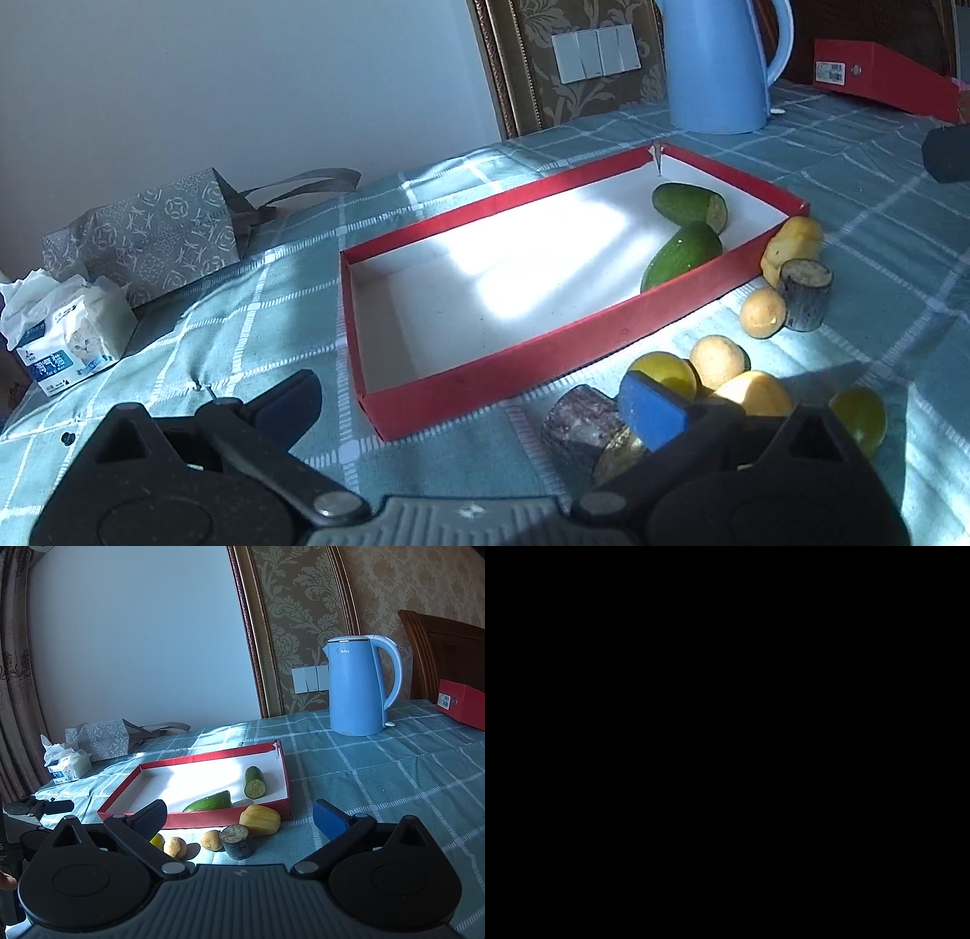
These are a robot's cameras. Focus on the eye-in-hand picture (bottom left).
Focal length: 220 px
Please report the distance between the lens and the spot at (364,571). Its depth is about 595 mm.
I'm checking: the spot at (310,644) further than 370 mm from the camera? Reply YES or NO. YES
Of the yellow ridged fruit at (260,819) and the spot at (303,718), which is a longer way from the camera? The spot at (303,718), it's more distant.
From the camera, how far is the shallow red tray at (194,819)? The camera is 296 mm from the shallow red tray at (194,819).
